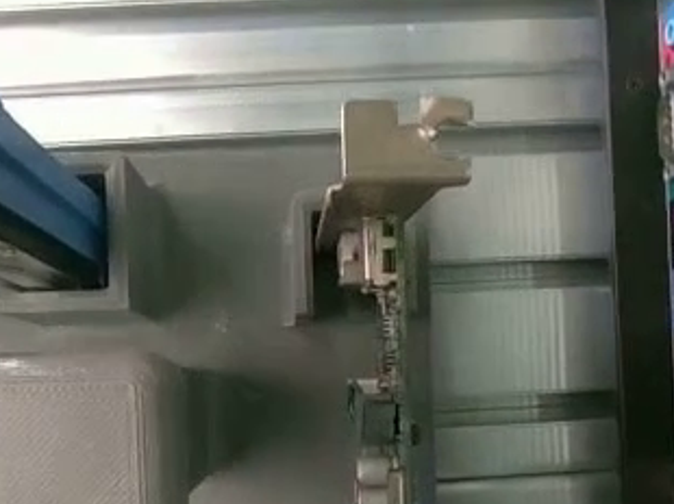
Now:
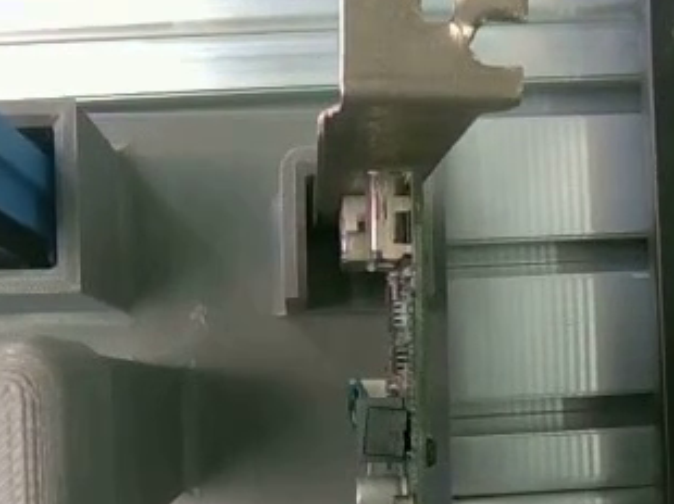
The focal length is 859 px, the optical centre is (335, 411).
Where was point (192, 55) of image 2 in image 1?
[211, 103]
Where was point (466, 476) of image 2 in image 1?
[449, 462]
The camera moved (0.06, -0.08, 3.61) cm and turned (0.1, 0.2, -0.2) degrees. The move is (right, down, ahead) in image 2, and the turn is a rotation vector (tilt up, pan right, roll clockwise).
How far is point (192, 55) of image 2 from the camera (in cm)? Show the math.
In image 1: (211, 103)
Lens distortion: small
Corrected for the turn = (211, 103) rotated by (-0.1, -0.2, 0.2) degrees = (209, 104)
Shift in y = 104 - 55 = 49 px
Pixels from centre = 104 - 411 = -307 px
Depth = (focal length * move down - pixels from centre * move ahead) / shift = (859 * (-0.08) - (-307) * 3.61) / 49 = (-68.72 - (-1108.27)) / 49 = 1039.55 / 49 = 21.2 cm
